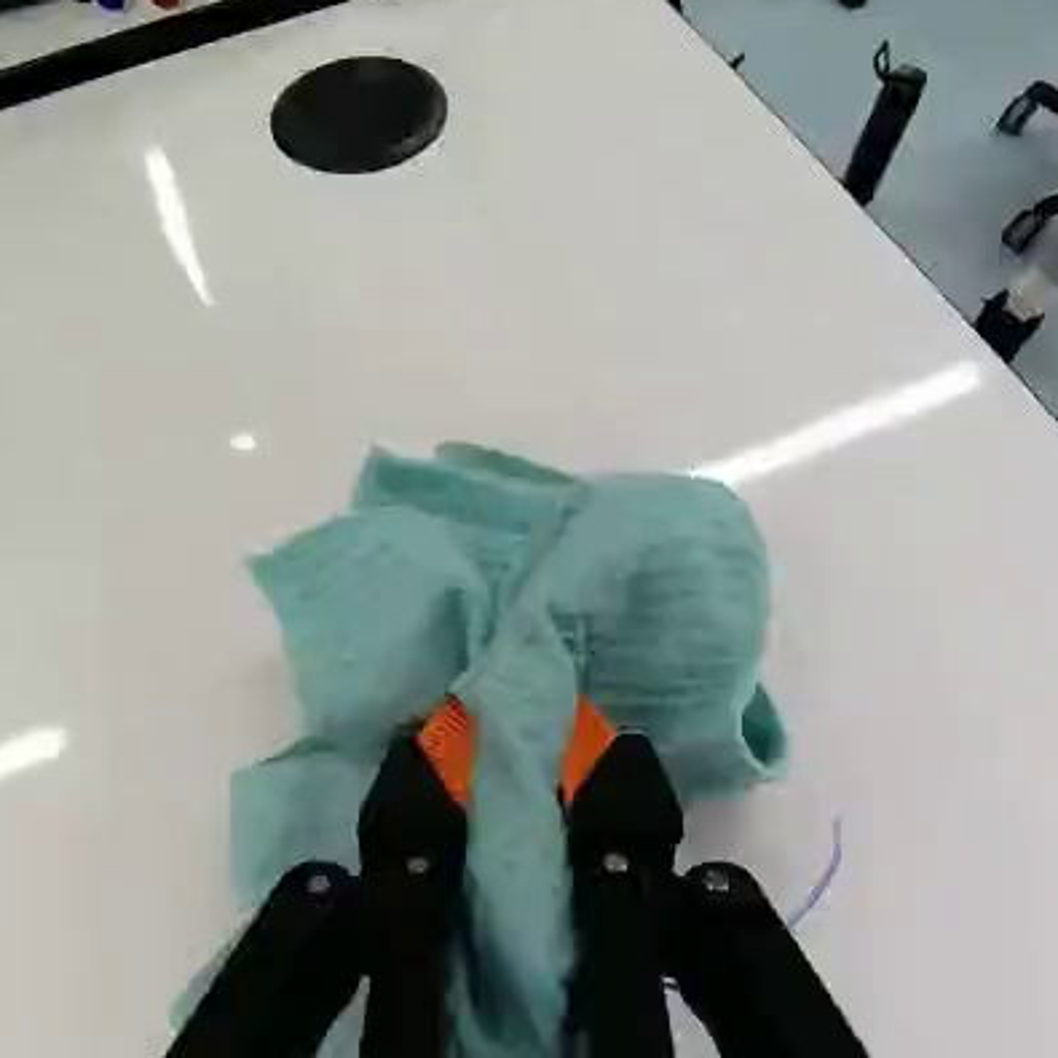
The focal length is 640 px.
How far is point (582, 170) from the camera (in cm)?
30.9
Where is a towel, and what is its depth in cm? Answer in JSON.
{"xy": [507, 585], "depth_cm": 15.2}
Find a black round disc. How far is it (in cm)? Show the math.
Position in the image: (360, 116)
Edges: (271, 115), (445, 115)
Span in pixels = 445 - 271 = 174 px
Real span ≈ 8.9 cm
Depth = focal length * real span / span in pixels = 640 * 8.9 / 174 = 32.7 cm
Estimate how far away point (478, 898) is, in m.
0.11
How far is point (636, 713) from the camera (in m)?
0.15
